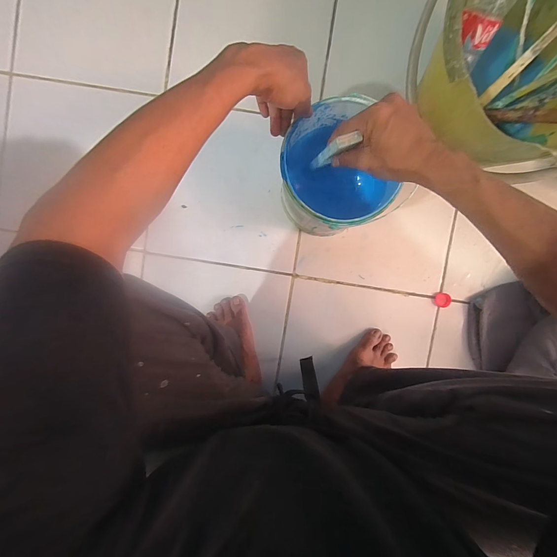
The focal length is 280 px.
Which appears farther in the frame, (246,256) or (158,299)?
(246,256)

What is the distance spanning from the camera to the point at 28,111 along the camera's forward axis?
0.568m

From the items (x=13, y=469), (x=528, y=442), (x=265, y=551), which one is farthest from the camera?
(x=528, y=442)

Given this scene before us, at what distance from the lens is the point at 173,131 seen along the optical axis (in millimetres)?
228

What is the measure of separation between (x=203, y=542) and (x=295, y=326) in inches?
16.83

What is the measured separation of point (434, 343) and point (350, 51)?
0.625m

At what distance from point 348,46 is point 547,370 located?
714 millimetres

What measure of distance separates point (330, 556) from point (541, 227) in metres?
0.315

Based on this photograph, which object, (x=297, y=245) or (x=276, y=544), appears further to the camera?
(x=297, y=245)

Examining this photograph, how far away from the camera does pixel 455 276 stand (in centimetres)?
58.8

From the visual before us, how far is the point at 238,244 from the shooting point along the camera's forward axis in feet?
1.932

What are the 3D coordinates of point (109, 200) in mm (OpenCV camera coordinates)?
(-123, -57, 204)

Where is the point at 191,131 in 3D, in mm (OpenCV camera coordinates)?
(-75, -127, 243)

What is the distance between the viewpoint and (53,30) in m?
0.558

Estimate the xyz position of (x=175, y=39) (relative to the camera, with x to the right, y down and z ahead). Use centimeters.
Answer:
(-20.3, -47.3, 55.5)

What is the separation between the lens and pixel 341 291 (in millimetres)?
585

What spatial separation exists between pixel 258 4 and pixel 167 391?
2.387 feet

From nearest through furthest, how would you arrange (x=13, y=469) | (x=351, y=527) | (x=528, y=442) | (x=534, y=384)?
1. (x=13, y=469)
2. (x=351, y=527)
3. (x=528, y=442)
4. (x=534, y=384)

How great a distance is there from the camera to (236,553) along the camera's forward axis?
0.179 m

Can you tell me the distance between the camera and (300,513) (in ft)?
0.704

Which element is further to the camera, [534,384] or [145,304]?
[534,384]

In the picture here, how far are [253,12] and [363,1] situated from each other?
21.9cm

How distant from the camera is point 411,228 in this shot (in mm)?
588
